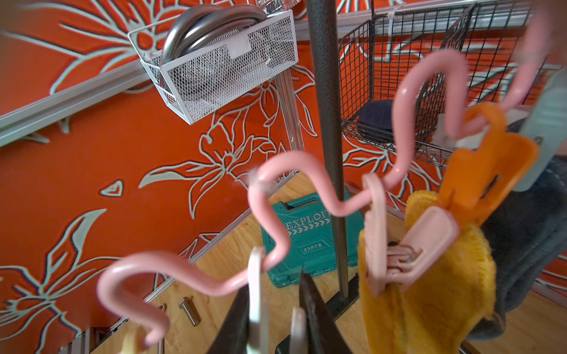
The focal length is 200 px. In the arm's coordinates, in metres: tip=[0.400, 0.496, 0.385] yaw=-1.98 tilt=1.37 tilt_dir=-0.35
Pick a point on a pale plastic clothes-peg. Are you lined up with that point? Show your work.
Pale plastic clothes-peg: pixel (256, 291)
Where the gripper would land, going straight down: (278, 285)
Gap right in the picture ≈ -0.005 m
Gap up in the picture ≈ -0.010 m
Picture right, in the arm's axes = (cos(yaw), sin(yaw)) = (cos(-1.98), sin(-1.98)) = (-0.398, -0.917)
Picture up, in the arm's axes = (-sin(yaw), cos(yaw)) = (0.917, -0.398)
Move = gap right * picture right + gap up * picture up = -0.005 * (-0.398, -0.917) + (-0.010) * (0.917, -0.398) = (-0.007, 0.009) m
Target = tip + move = (0.400, 0.496) + (-0.007, 0.009) = (0.393, 0.505) m
Distance to move = sqrt((-0.007)^2 + 0.009^2) = 0.011 m
Lined up (within 0.02 m)? 0.011 < 0.02, so yes
